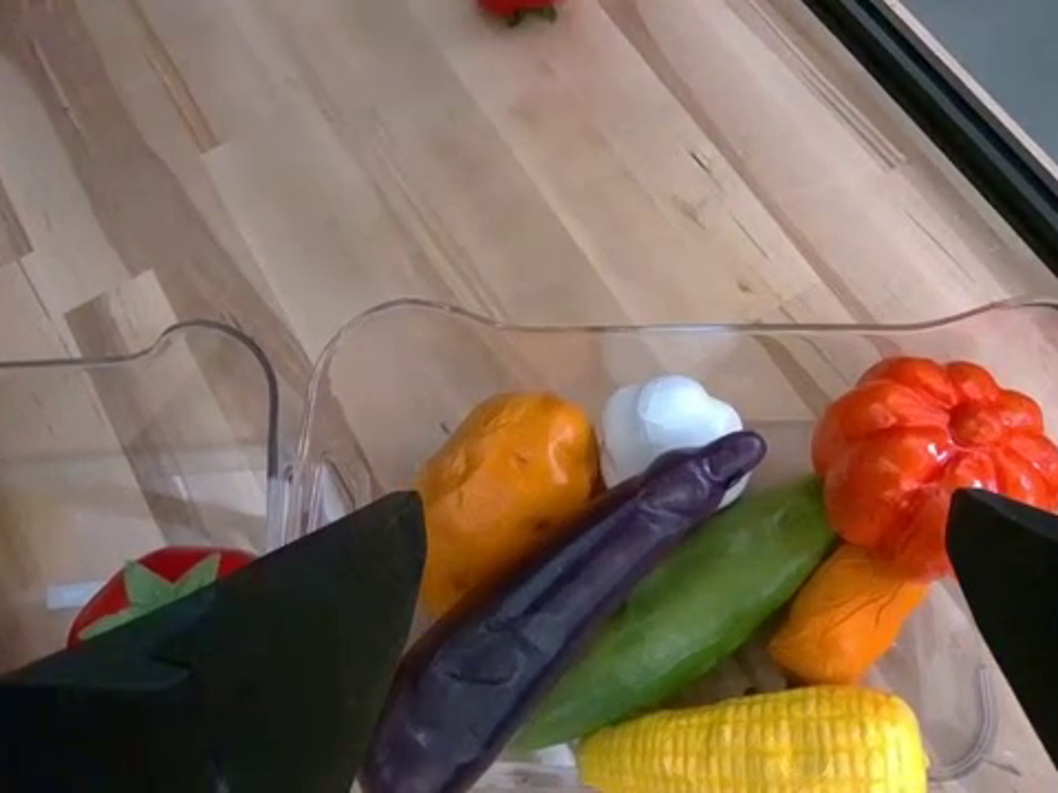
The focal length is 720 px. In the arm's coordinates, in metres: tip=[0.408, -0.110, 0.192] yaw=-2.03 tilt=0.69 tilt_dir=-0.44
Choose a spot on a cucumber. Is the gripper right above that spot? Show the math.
Cucumber: pixel (686, 606)
Where the gripper would land: (669, 596)
Offset right in the picture ≈ 0.005 m
Offset up in the picture ≈ -0.004 m
Picture right, in the arm's axes = (cos(yaw), sin(yaw)) = (cos(-2.03), sin(-2.03)) = (-0.443, -0.896)
Picture up, in the arm's axes = (-sin(yaw), cos(yaw)) = (0.896, -0.443)
Move = offset right × picture right + offset up × picture up = 0.005 × (-0.443, -0.896) + (-0.004) × (0.896, -0.443) = (-0.006, -0.003) m
New position = tip + move = (0.408, -0.110) + (-0.006, -0.003) = (0.402, -0.113) m
Distance to move = √((-0.006)² + (-0.003)²) = 0.007 m
Lined up (within 0.02 m)? 0.007 < 0.02, so yes
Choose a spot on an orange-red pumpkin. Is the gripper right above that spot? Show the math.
Orange-red pumpkin: pixel (940, 450)
Where the gripper would land: (669, 596)
Offset right in the picture ≈ 0.085 m
Offset up in the picture ≈ 0.041 m
Picture right, in the arm's axes = (cos(yaw), sin(yaw)) = (cos(-2.03), sin(-2.03)) = (-0.443, -0.896)
Picture up, in the arm's axes = (-sin(yaw), cos(yaw)) = (0.896, -0.443)
Move = offset right × picture right + offset up × picture up = 0.085 × (-0.443, -0.896) + 0.041 × (0.896, -0.443) = (-0.001, -0.094) m
New position = tip + move = (0.408, -0.110) + (-0.001, -0.094) = (0.407, -0.204) m
Distance to move = √((-0.001)² + (-0.094)²) = 0.094 m
Lined up (within 0.02 m)? 0.094 ≥ 0.02, so no
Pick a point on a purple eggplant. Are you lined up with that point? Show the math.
Purple eggplant: pixel (578, 582)
Where the gripper would land: (669, 596)
Offset right in the picture ≈ -0.030 m
Offset up in the picture ≈ 0.001 m
Picture right, in the arm's axes = (cos(yaw), sin(yaw)) = (cos(-2.03), sin(-2.03)) = (-0.443, -0.896)
Picture up, in the arm's axes = (-sin(yaw), cos(yaw)) = (0.896, -0.443)
Move = offset right × picture right + offset up × picture up = -0.030 × (-0.443, -0.896) + 0.001 × (0.896, -0.443) = (0.014, 0.026) m
New position = tip + move = (0.408, -0.110) + (0.014, 0.026) = (0.422, -0.084) m
Distance to move = √(0.014² + 0.026²) = 0.030 m
Lined up (within 0.02 m)? 0.030 ≥ 0.02, so no
